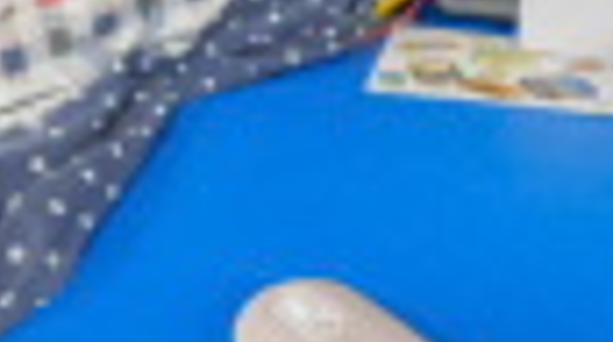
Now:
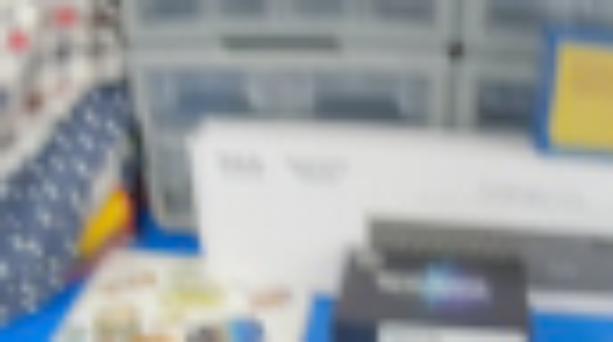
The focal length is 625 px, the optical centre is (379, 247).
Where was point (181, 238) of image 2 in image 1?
[469, 19]
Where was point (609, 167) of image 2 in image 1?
out of view
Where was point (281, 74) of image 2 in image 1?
out of view
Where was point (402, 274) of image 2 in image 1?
out of view
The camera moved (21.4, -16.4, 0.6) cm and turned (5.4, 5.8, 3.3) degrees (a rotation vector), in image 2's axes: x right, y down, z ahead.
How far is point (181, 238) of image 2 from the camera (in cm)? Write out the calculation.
In image 1: (469, 19)
Lens distortion: too large to triangulate
Depth by eye ≈ 62.1 cm
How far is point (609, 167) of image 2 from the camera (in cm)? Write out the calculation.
In image 1: out of view, so can't triangulate
Depth by eye ≈ 45.7 cm
